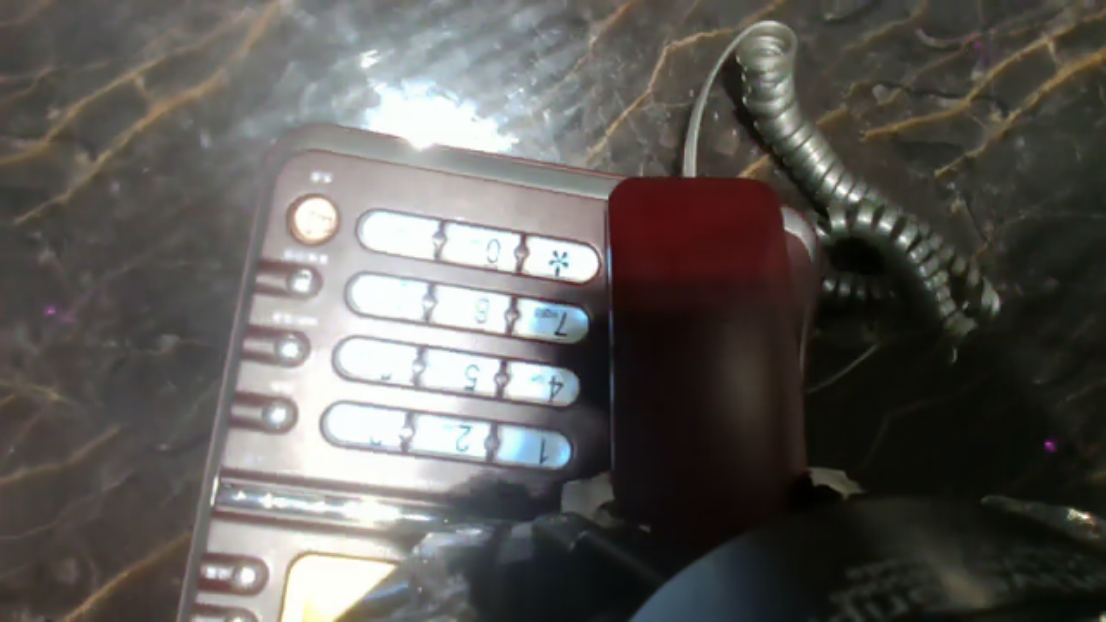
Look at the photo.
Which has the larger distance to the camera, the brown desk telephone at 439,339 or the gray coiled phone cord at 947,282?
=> the gray coiled phone cord
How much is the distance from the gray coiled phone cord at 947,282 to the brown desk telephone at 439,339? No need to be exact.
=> 16 centimeters
